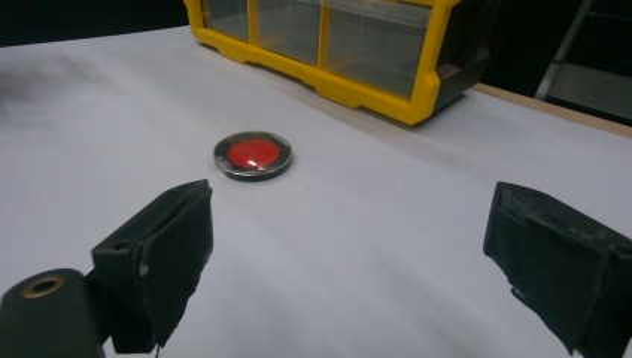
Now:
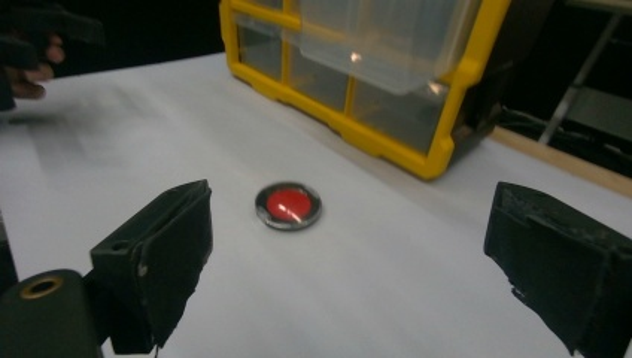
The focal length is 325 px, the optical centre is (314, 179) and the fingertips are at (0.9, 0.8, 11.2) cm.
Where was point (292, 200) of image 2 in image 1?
[258, 149]
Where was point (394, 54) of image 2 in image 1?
out of view
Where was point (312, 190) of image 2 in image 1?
[281, 138]
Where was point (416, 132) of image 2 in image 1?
[398, 80]
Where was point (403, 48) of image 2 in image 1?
out of view
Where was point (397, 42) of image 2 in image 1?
out of view
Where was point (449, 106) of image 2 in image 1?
[432, 32]
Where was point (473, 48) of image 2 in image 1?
out of view
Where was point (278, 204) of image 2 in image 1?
[241, 153]
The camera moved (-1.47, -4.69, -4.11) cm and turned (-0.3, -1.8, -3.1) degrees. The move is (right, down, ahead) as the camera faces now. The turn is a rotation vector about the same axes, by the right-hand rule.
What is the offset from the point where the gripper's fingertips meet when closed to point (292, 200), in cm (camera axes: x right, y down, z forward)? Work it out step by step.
Same point in image 1: (258, 149)
Lens distortion: small
Without the rotation = (258, 149) rotated by (0.3, 1.8, 3.1) degrees = (270, 145)
Parallax in y = 145 - 200 = -55 px
Pixels from centre = 145 - 179 = -34 px
Depth = (focal length * move down - pixels from centre * move ahead) / parallax = (325 * (-4.69) - (-34) * (-4.11)) / (-55) = (-1524.25 - 139.74) / (-55) = -1663.99 / (-55) = 30.3 cm
Right of the camera = (x - centre x) * depth / focal length = (292 - 314) * 30.3 / 325 = -2.1 cm
Down from the camera = (y - centre y) * depth / focal length = (200 - 179) * 30.3 / 325 = 2.0 cm
Offset = (right, down, depth) - fingertips = (-2.1, 2.0, 30.3) - (0.9, 0.8, 11.2) = (-3.0, 1.2, 19.1) cm
Would the fingertips close on that exact spot? no
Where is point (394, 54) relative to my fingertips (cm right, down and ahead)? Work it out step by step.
Same point in image 1: out of view, so can't triangulate
Depth by eye ≈ 23.6 cm
Right of the camera = (x - centre x) * depth / focal length = (394 - 314) * 23.6 / 325 = 5.8 cm
Down from the camera = (y - centre y) * depth / focal length = (54 - 179) * 23.6 / 325 = -9.1 cm
Offset = (right, down, depth) - fingertips = (5.8, -9.1, 23.6) - (0.9, 0.8, 11.2) = (4.9, -9.9, 12.4) cm
Would the fingertips close on that exact spot? no
